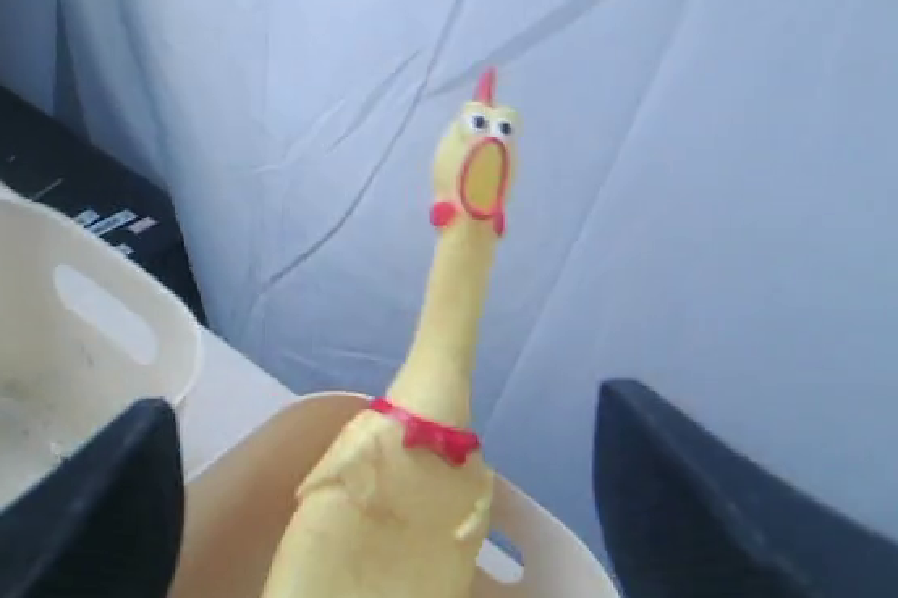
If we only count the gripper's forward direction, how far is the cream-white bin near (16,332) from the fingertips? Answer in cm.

28.3

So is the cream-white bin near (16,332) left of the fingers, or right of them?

left

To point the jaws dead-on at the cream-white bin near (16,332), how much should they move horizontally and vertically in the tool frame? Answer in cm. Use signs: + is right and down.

-19.1, 12.4

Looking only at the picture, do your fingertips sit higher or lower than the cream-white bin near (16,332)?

lower

